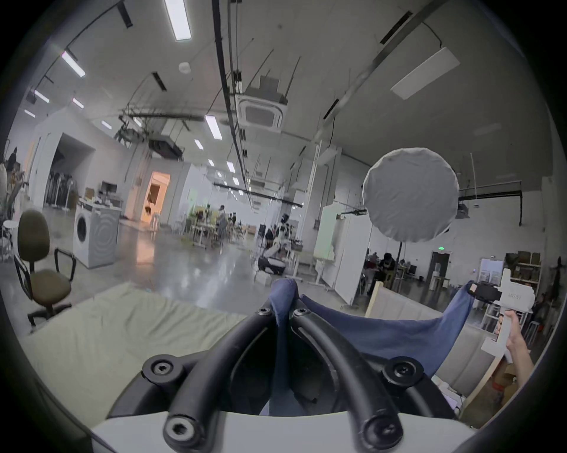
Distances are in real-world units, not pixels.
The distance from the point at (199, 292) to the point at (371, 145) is 6.97 metres.
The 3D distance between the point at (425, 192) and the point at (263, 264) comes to 3.66 metres.
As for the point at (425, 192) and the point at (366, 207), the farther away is the point at (366, 207).
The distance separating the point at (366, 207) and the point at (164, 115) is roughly 5.95 metres.
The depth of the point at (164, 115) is 3.58 metres.
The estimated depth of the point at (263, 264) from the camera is 4.05 metres.
